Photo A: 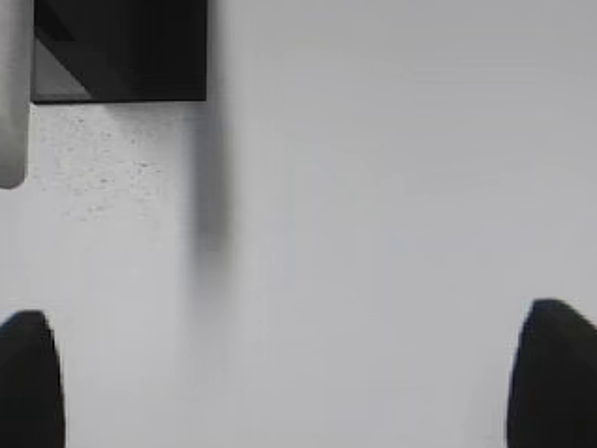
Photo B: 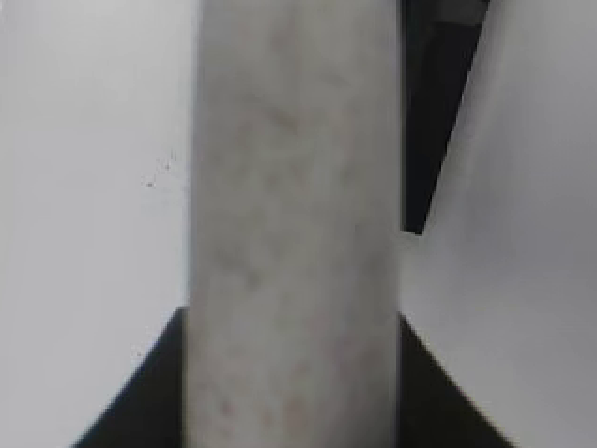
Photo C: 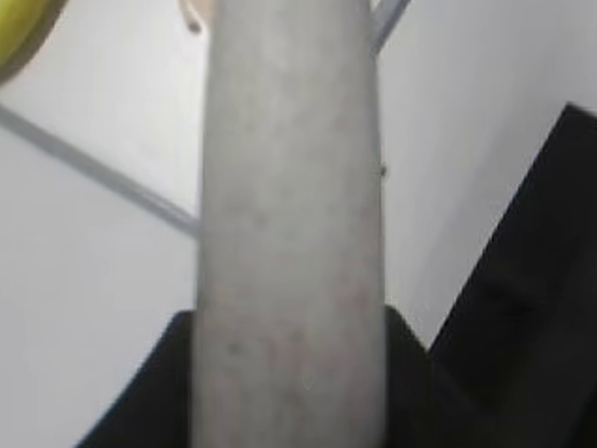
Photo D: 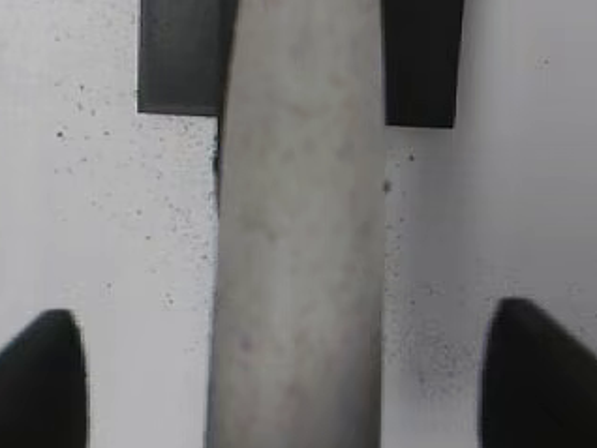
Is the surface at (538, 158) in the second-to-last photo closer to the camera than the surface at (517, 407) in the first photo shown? Nope.
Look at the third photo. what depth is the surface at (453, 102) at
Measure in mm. 395 mm.
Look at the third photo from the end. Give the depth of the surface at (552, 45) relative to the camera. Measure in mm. 309 mm.
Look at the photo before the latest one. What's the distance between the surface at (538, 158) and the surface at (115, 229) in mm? 187 mm.
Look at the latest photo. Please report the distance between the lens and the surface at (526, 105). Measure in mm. 228 mm.
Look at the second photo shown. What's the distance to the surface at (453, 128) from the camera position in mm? 317 mm.
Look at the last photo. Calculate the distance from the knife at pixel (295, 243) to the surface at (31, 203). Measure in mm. 162 mm.
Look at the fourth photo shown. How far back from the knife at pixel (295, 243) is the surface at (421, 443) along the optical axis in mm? 161 mm.
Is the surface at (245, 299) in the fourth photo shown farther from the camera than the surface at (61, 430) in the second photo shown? Nope.
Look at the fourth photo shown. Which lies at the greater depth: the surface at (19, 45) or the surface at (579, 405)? The surface at (19, 45).
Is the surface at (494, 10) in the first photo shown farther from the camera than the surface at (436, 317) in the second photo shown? Yep.
